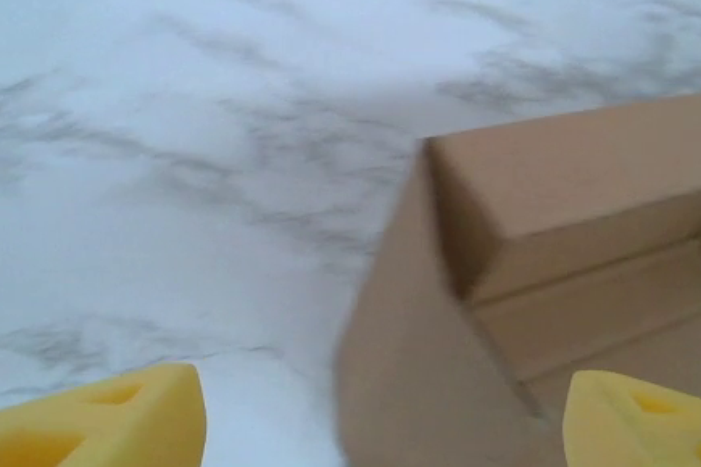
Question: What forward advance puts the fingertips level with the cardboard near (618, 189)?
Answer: 0.13 meters

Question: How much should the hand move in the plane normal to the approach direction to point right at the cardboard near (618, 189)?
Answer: right 0.08 meters, down 0.03 meters

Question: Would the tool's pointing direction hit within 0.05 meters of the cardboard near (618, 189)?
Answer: no

